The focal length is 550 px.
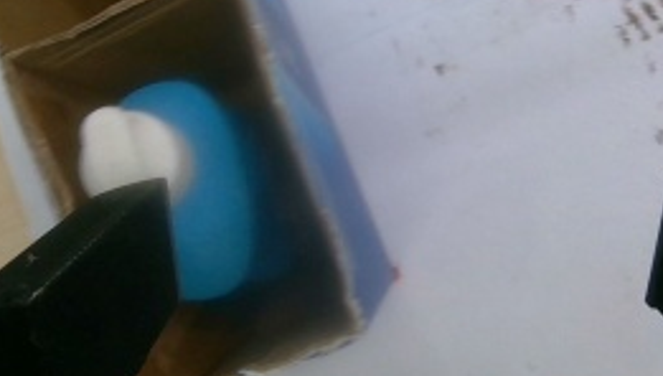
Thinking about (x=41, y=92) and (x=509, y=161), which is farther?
(x=509, y=161)

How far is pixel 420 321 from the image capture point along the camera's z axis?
35.2 cm

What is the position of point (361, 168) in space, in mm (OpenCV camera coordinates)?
(20, -13, 361)

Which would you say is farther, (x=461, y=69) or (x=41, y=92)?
(x=461, y=69)

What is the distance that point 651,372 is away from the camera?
12.99 inches

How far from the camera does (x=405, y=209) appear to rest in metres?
0.356

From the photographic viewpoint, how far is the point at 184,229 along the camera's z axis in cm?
19.8

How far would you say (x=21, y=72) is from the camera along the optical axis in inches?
8.64

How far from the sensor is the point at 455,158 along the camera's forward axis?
0.352 m

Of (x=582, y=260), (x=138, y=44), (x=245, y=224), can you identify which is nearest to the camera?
(x=245, y=224)

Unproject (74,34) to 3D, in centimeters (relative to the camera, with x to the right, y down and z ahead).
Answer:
(-9.9, -5.9, 21.7)

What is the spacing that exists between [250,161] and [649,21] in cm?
27.5

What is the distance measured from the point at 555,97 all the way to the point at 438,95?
74mm

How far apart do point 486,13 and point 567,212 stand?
0.137 metres

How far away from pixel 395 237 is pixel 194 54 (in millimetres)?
168

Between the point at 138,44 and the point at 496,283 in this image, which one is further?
the point at 496,283

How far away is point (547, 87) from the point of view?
0.344 metres

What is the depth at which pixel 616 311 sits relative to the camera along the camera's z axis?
1.096 ft

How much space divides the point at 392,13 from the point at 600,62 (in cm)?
13.6

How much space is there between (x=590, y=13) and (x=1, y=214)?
43.6 centimetres

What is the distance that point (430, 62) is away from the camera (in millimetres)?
357

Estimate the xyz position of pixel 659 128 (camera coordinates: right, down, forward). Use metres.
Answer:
(0.205, -0.037, 0.333)

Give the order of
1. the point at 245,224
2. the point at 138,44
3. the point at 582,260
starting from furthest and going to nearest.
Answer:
the point at 582,260 → the point at 138,44 → the point at 245,224
